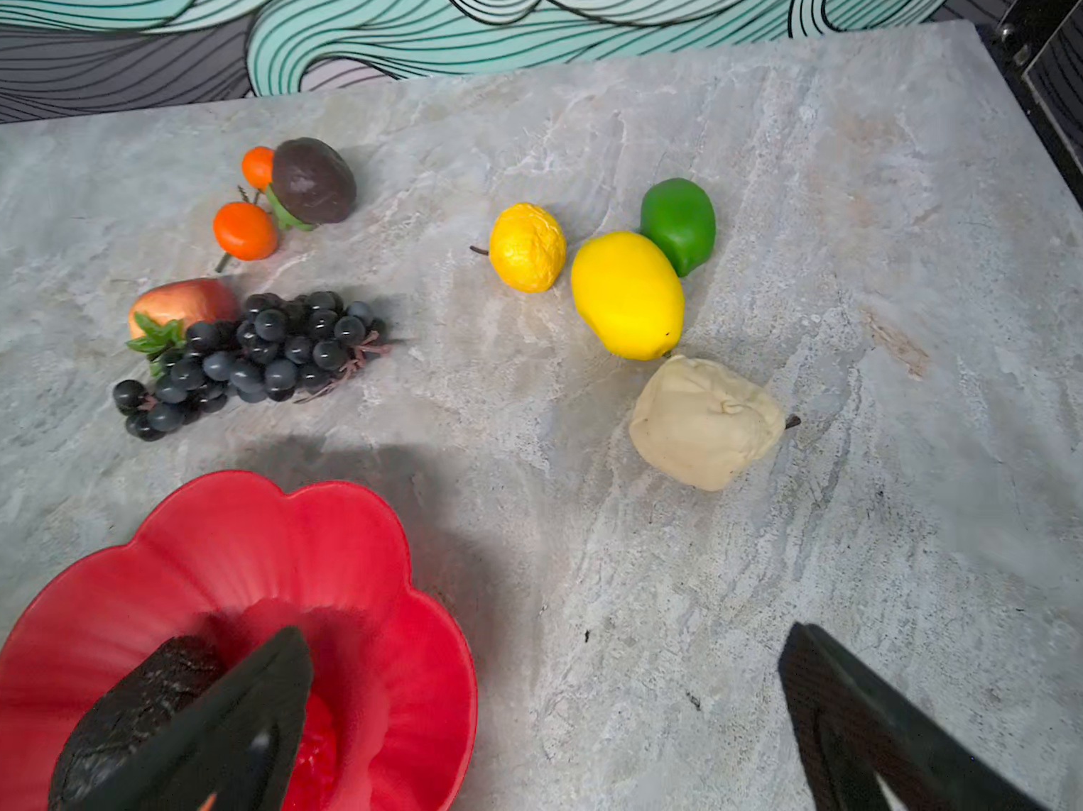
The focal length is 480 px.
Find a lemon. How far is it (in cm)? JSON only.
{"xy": [626, 286], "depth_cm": 28.4}
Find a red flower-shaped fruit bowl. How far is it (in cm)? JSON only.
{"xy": [243, 560], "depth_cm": 27.6}
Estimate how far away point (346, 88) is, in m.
0.48
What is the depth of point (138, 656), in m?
0.26
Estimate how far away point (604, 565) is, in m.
0.27
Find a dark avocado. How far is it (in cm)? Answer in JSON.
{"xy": [314, 179], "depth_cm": 36.0}
